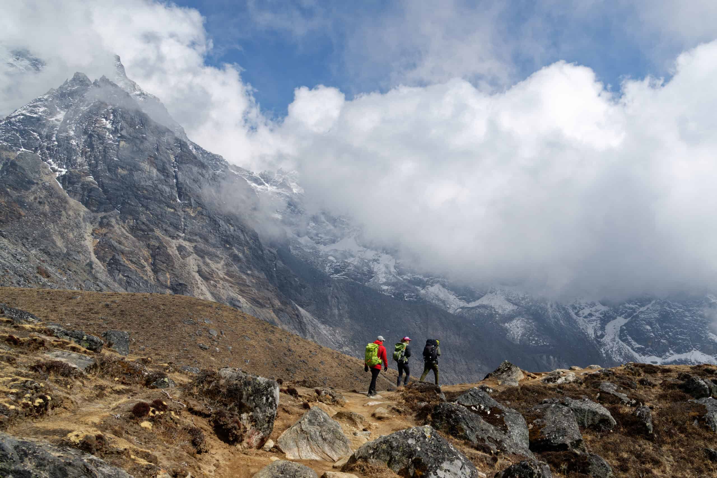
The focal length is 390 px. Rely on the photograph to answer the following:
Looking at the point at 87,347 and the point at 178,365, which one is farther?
the point at 178,365

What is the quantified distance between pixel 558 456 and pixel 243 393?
1277 cm

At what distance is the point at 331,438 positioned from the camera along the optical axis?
1413cm

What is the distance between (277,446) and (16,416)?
731cm

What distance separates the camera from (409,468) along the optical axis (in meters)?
11.4

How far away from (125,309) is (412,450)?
46.0 m

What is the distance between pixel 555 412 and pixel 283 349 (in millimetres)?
43108

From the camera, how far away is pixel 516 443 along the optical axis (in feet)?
56.2

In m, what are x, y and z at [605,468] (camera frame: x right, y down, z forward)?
(9.38, 8.71, 14.91)

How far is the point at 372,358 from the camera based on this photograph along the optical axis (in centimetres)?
2389

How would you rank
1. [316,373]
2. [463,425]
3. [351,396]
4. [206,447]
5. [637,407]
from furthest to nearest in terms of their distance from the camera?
[316,373], [351,396], [637,407], [463,425], [206,447]

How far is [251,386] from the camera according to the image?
1387 cm

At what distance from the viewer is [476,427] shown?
17188mm

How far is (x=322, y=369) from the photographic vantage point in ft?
192

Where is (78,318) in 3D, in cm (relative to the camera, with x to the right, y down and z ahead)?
(-2786, 792, 3909)

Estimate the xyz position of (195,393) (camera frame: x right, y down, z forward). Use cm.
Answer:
(-579, 551, 1399)

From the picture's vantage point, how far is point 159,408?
1159 centimetres

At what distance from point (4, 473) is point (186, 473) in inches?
159

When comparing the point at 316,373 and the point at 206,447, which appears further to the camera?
the point at 316,373

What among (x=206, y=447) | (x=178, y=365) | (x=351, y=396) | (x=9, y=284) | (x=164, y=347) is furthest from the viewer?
(x=9, y=284)

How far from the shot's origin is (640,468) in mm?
16312

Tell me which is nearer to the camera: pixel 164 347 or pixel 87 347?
pixel 87 347

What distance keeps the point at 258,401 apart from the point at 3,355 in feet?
25.7
